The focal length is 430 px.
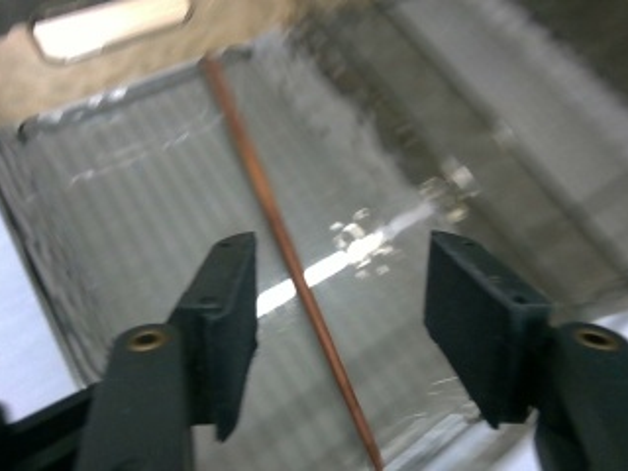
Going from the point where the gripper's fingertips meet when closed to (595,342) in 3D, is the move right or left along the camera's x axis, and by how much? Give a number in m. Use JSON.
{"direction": "right", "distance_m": 0.036}

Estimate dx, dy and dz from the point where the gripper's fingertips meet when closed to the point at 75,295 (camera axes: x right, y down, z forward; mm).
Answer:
(-102, 16, 53)

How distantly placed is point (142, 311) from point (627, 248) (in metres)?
0.282

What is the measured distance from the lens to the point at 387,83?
0.279 m

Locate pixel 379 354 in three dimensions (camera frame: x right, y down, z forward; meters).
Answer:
(0.033, 0.059, 0.213)

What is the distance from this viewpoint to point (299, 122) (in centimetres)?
26.5

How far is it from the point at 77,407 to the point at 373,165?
0.219 meters

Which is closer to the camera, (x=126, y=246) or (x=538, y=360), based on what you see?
(x=538, y=360)

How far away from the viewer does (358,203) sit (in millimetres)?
247

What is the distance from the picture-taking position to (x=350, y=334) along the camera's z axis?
0.705 feet

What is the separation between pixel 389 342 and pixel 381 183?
0.093 meters

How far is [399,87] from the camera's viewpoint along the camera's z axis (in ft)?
0.915

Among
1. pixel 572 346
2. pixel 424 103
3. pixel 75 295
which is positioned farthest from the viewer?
pixel 424 103

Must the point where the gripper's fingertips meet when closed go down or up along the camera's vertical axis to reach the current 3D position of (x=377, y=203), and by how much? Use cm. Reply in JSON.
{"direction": "up", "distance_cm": 2.6}

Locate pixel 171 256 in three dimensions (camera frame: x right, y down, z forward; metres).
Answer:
(-0.074, 0.011, 0.219)

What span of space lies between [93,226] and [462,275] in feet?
0.650

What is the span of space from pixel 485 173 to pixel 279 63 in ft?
0.486

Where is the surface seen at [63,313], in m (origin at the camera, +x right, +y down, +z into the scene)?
(-0.083, 0.026, 0.138)

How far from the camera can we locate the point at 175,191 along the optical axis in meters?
0.235

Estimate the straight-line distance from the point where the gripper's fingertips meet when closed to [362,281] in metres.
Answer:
0.116

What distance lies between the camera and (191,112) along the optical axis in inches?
10.17

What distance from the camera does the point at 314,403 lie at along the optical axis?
199mm

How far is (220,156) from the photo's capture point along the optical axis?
248mm

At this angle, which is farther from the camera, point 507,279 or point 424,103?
point 424,103

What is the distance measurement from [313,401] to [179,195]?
12.9 cm

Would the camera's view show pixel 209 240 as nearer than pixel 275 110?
Yes

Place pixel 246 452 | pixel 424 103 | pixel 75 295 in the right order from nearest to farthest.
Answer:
pixel 75 295 < pixel 246 452 < pixel 424 103
